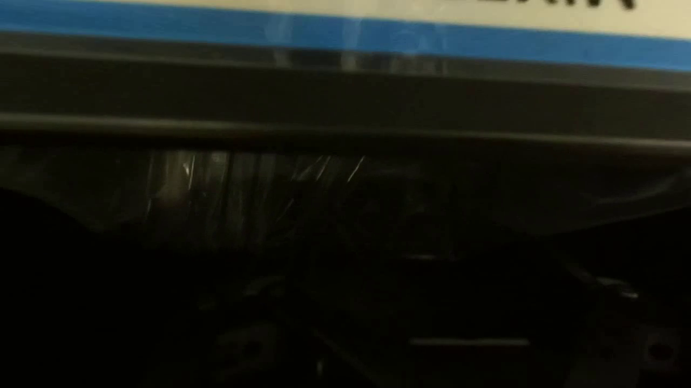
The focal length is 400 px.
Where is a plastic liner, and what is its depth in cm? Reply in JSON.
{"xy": [252, 202], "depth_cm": 49.1}
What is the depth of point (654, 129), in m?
0.119
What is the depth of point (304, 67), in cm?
11.1
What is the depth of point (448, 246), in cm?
51.4
